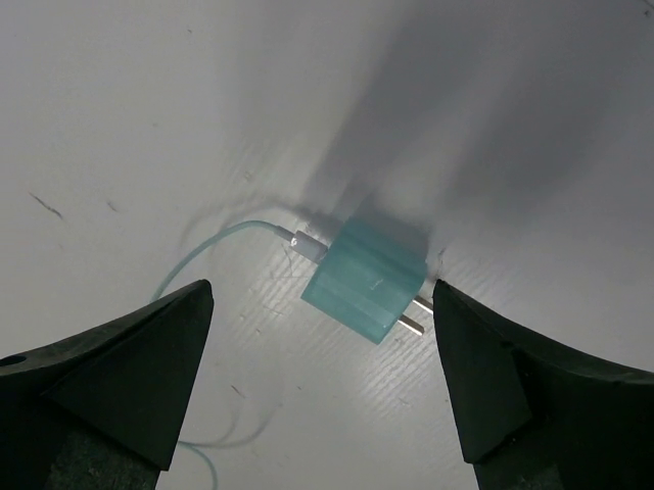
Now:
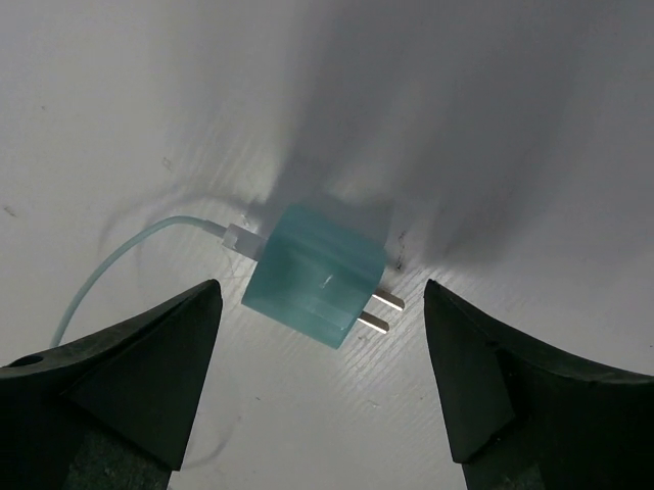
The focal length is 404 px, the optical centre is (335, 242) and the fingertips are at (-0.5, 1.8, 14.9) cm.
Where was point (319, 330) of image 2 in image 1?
[364, 326]
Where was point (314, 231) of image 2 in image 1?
[367, 241]
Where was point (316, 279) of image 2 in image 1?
[367, 283]
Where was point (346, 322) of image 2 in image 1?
[389, 320]
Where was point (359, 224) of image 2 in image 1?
[404, 239]
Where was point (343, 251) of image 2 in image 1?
[391, 261]
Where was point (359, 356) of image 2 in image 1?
[393, 357]
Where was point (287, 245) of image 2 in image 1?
[345, 252]
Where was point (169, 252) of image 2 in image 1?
[239, 252]
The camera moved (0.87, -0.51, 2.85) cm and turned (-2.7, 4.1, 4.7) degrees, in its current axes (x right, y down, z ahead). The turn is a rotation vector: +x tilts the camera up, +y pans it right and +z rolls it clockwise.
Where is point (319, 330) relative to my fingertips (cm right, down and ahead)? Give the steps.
In image 1: (364, 326)
Lens distortion: small
With the camera's turn undone = (364, 326) rotated by (2.7, -4.1, -4.7) degrees = (341, 305)
Disparity in y = 305 - 330 = -25 px
Pixels from centre = 305 - 242 = 63 px
Depth = (focal length * move down - pixels from centre * move ahead) / disparity = (404 * (-0.51) - 63 * 2.85) / (-25) = (-206.04 - 179.55) / (-25) = -385.59 / (-25) = 15.4 cm
Right of the camera = (x - centre x) * depth / focal length = (319 - 335) * 15.4 / 404 = -0.6 cm
Down from the camera = (y - centre y) * depth / focal length = (330 - 242) * 15.4 / 404 = 3.4 cm
From the fingertips = (right, down, depth) - fingertips = (-0.6, 3.4, 15.4) - (-0.5, 1.8, 14.9) = (-0.1, 1.6, 0.5) cm
Between the fingers? maybe
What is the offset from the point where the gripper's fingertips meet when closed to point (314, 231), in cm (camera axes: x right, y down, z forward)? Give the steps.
In image 1: (367, 241)
Lens distortion: small
With the camera's turn undone = (367, 241) rotated by (2.7, -4.1, -4.7) degrees = (337, 221)
Disparity in x = 337 - 314 = 23 px
Pixels from centre = 337 - 335 = 2 px
Depth = (focal length * move right - pixels from centre * move ahead) / disparity = (404 * 0.87 - 2 * 2.85) / 23 = (351.48 - 5.7) / 23 = 345.78 / 23 = 15.0 cm
Right of the camera = (x - centre x) * depth / focal length = (314 - 335) * 15.0 / 404 = -0.8 cm
Down from the camera = (y - centre y) * depth / focal length = (231 - 242) * 15.0 / 404 = -0.4 cm
From the fingertips = (right, down, depth) - fingertips = (-0.8, -0.4, 15.0) - (-0.5, 1.8, 14.9) = (-0.3, -2.2, 0.1) cm
Between the fingers? no
